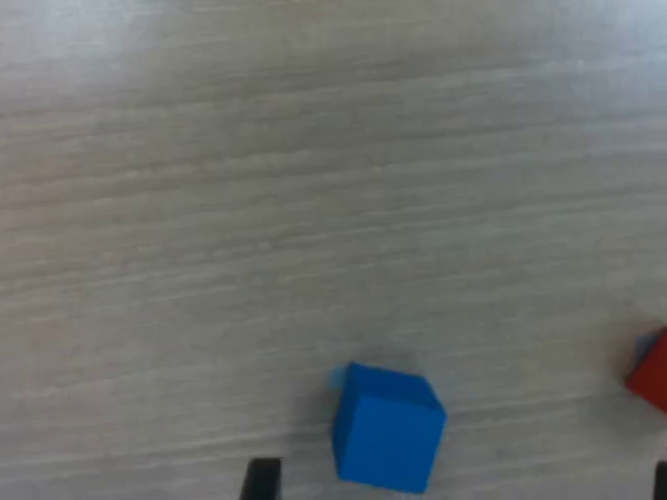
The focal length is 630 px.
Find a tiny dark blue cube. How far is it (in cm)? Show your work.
Pixel: (386, 428)
Opposite edges: (334, 418), (440, 439)
Apparent size = sqrt((440 - 334)^2 + (439 - 418)^2) = 108 px
Physical size: about 3.3 cm
Depth = focal length * physical size / apparent size = 630 * 3.3 / 108 = 19.2 cm
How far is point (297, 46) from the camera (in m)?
0.18
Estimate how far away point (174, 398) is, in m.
0.20
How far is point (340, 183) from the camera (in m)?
0.19
